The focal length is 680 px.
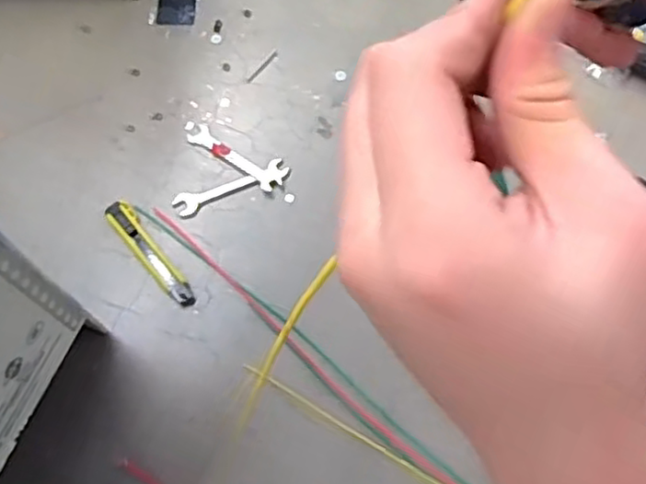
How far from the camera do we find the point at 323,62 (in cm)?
93.2

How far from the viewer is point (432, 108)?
156 millimetres

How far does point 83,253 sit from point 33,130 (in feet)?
0.611

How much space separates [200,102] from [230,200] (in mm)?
152

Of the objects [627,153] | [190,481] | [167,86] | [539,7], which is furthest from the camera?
[167,86]

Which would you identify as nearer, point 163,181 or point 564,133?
point 564,133

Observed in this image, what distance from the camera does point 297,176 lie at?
33.91 inches

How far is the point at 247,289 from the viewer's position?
0.805 m

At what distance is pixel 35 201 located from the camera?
837 millimetres

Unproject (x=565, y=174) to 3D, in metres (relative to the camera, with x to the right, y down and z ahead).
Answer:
(0.060, -0.017, 0.170)

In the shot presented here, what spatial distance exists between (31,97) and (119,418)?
17.23 inches

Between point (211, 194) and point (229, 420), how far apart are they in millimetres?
278

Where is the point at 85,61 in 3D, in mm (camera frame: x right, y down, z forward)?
(-320, -243, 919)

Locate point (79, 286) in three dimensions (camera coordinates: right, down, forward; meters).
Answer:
(-0.289, 0.053, 0.812)

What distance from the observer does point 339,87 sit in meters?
0.911

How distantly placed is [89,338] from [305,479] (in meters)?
0.291

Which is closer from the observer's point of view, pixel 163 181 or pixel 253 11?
pixel 163 181

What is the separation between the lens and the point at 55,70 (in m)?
0.911

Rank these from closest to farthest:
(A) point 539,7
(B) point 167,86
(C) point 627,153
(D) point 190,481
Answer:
(A) point 539,7 < (D) point 190,481 < (C) point 627,153 < (B) point 167,86

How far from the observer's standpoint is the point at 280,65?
36.66 inches

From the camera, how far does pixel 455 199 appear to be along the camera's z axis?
15.2 cm

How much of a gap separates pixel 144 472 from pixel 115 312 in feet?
0.619

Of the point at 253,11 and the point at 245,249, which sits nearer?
the point at 245,249
